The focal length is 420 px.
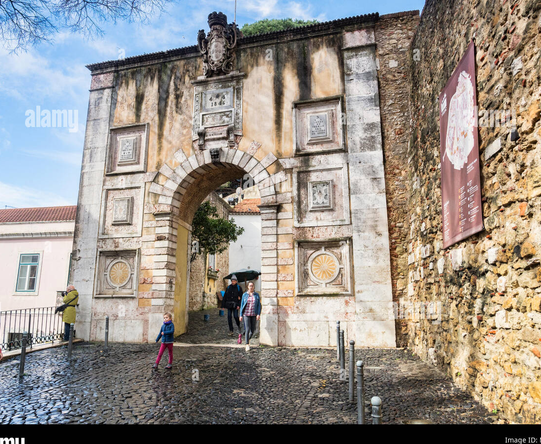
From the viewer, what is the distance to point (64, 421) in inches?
198

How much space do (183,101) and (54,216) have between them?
37.6 ft

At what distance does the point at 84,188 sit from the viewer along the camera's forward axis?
12.7m

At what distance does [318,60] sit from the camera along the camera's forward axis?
1127 centimetres

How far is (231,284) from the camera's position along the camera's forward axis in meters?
13.0

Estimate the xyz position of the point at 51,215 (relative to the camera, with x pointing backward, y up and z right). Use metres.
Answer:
(-20.20, 0.31, -10.43)

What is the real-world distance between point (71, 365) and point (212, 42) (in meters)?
9.03

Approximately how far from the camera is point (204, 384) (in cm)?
675

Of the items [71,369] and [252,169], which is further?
[252,169]

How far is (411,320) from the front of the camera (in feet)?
31.0

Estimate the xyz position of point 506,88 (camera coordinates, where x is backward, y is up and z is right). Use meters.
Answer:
(-4.66, 1.49, 2.62)

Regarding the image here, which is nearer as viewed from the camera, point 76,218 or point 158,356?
point 158,356

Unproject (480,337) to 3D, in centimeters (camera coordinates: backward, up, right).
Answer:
(-534, -143, 262)

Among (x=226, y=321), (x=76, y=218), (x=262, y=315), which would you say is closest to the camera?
(x=262, y=315)

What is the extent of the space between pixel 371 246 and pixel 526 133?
6112 mm

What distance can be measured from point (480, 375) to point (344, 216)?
5.62m

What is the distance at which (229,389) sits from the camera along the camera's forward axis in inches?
255

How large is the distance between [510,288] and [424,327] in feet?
13.0

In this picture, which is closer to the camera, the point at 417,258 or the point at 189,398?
the point at 189,398

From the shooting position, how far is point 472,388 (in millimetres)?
5497

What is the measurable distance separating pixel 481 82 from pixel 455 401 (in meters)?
4.03

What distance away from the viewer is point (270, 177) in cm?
1111

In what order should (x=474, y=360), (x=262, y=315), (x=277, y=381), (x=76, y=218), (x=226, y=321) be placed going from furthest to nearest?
(x=226, y=321)
(x=76, y=218)
(x=262, y=315)
(x=277, y=381)
(x=474, y=360)
